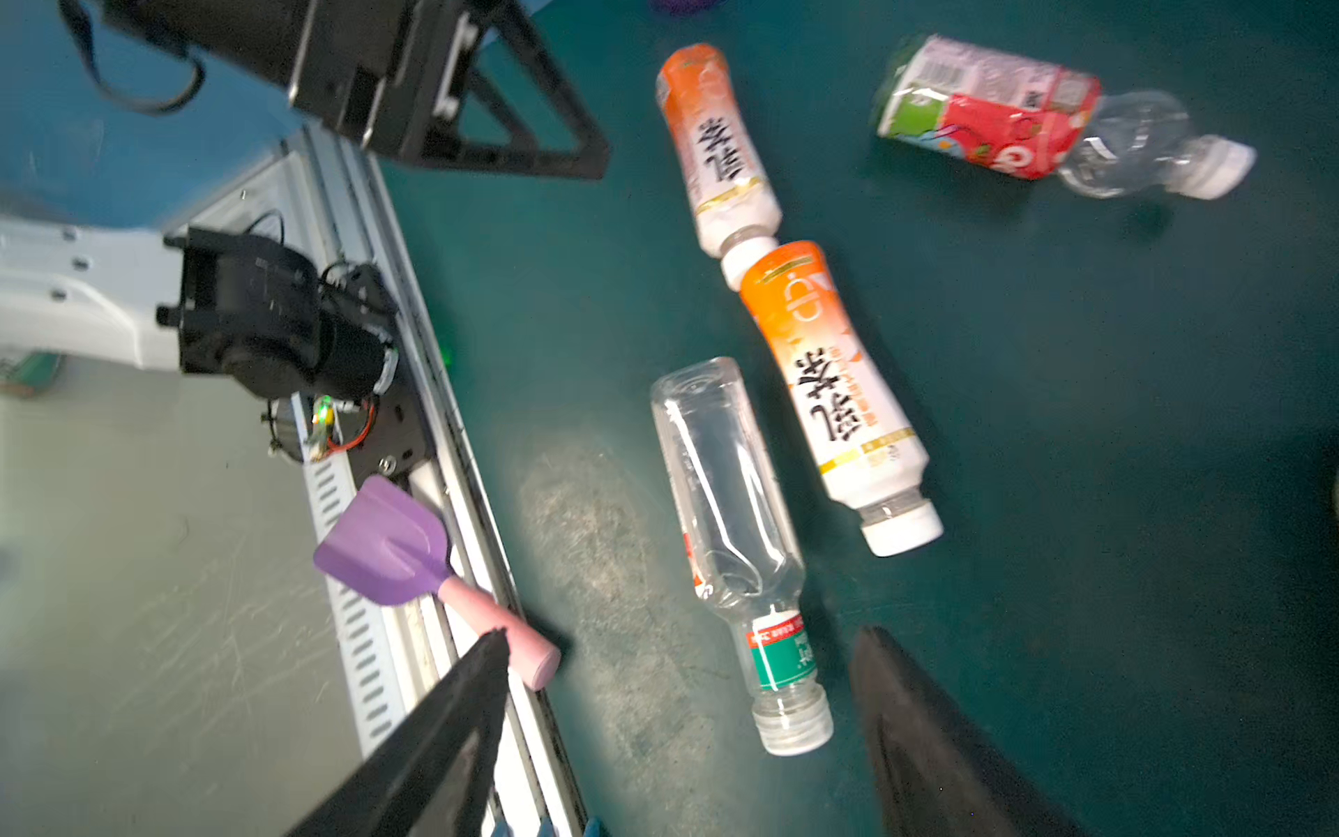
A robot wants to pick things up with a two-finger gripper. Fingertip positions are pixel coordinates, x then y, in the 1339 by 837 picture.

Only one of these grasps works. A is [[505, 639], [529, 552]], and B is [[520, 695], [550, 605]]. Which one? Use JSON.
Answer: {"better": "B", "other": "blocked"}

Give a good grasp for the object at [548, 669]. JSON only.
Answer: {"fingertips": [[525, 694], [559, 615]]}

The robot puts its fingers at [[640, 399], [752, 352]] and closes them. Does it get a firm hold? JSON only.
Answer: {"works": false, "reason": "off_balance"}

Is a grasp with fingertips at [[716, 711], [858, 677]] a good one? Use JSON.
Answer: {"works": false, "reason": "off_balance"}

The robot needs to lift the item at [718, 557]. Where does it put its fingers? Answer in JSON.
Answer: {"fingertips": [[678, 559], [808, 520]]}

